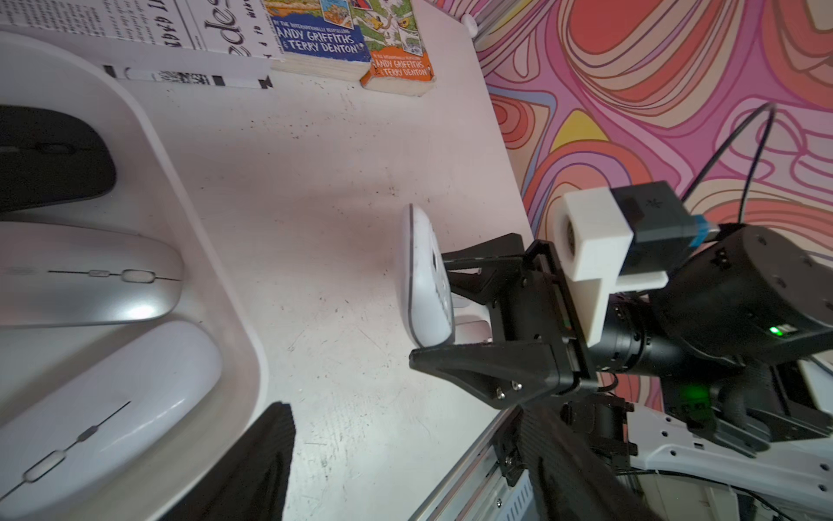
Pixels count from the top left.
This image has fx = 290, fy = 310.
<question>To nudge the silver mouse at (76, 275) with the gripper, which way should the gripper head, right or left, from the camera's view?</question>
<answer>left</answer>
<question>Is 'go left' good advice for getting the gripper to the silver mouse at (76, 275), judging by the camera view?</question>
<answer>yes</answer>
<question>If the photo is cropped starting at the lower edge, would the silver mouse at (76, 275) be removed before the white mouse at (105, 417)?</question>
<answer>no</answer>
